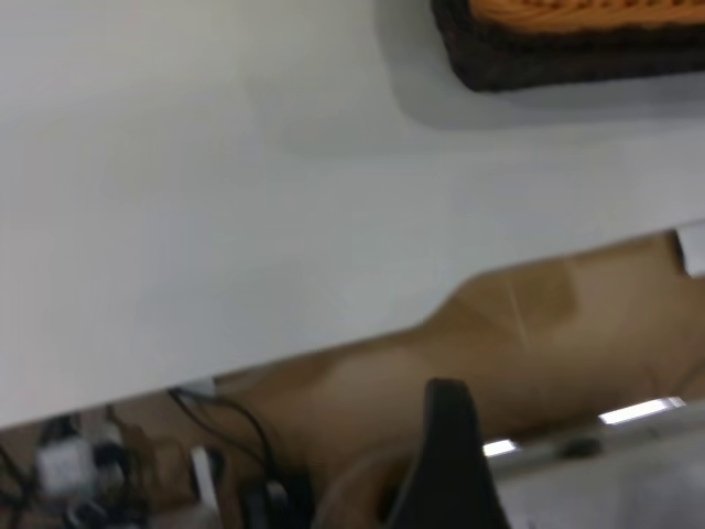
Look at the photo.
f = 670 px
1. distance from camera to the surface at (x=443, y=391) (meters)? Reply in plain English.
The surface at (x=443, y=391) has a depth from the camera of 0.118 m.
2. distance from camera to the surface at (x=393, y=82) (meters)? Reply in plain English.
The surface at (x=393, y=82) has a depth from the camera of 0.473 m.
3. distance from camera to the surface at (x=579, y=239) (meters)? Reply in plain English.
The surface at (x=579, y=239) has a depth from the camera of 0.465 m.
4. distance from camera to the surface at (x=644, y=194) (meters)? Reply in plain English.
The surface at (x=644, y=194) has a depth from the camera of 0.473 m.
5. distance from camera to the surface at (x=687, y=103) (meters)? Reply in plain English.
The surface at (x=687, y=103) has a depth from the camera of 0.485 m.
